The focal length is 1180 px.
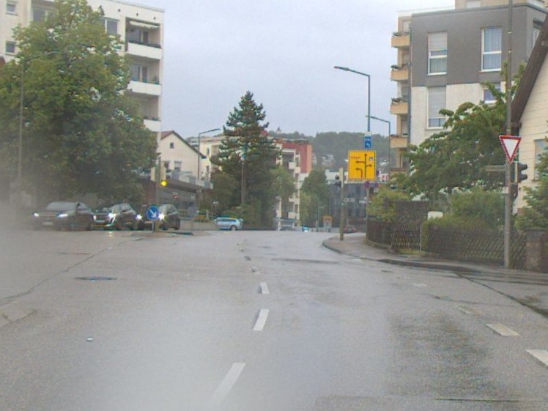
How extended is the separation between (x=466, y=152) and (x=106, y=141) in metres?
37.2

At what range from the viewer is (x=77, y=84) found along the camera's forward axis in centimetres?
7516

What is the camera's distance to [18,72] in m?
76.2

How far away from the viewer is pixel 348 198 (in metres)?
63.6

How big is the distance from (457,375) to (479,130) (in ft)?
105

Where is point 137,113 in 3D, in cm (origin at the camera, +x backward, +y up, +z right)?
(-7887, 564, -871)

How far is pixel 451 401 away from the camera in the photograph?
969 cm

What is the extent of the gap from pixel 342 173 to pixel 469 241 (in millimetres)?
18304

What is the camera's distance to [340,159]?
63.7m

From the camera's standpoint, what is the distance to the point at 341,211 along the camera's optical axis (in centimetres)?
6371

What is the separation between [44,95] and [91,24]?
7617mm

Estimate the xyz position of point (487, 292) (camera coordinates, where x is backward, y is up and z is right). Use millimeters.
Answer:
(-22197, -1586, 4033)

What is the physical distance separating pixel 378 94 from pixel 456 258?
2960 cm

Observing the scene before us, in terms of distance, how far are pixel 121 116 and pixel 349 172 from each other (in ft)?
65.8

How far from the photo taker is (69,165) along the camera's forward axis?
245 ft

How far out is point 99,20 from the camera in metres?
77.5

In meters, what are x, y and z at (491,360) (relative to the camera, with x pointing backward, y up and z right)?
(-12.24, -1.55, 2.27)

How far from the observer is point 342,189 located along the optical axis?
5248cm
